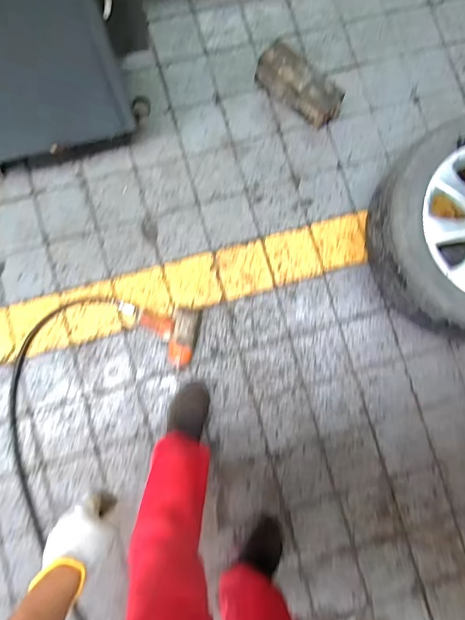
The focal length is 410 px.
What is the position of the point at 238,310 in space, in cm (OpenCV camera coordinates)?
(1.7, 0.1, 122.5)

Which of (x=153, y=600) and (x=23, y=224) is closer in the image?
(x=153, y=600)

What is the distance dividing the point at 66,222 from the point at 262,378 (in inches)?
29.06

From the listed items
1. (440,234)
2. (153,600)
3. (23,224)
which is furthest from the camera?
(23,224)

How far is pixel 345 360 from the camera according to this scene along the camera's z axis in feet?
4.016

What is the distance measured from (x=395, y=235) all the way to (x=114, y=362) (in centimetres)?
84.1

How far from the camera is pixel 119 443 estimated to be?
117.7 centimetres

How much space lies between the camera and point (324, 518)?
1.175 metres

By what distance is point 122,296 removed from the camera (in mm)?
1210

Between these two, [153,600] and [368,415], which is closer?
[153,600]

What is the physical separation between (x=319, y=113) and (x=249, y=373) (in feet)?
2.604

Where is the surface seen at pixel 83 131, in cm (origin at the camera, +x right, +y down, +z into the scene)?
(-38.6, -46.2, 107.0)

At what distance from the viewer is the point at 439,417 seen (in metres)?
1.217

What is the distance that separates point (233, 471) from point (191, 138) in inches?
38.97

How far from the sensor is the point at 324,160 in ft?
4.189

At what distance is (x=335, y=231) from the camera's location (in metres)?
1.264

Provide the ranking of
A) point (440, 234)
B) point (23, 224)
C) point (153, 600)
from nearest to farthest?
1. point (153, 600)
2. point (440, 234)
3. point (23, 224)

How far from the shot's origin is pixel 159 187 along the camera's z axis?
125.0 cm

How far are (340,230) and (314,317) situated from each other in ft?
0.920

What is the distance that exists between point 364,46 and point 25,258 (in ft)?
4.052

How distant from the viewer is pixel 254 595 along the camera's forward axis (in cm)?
90.7

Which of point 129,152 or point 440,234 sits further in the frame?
point 129,152

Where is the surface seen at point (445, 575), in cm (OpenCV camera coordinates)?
(60.0, 74.7, 116.7)
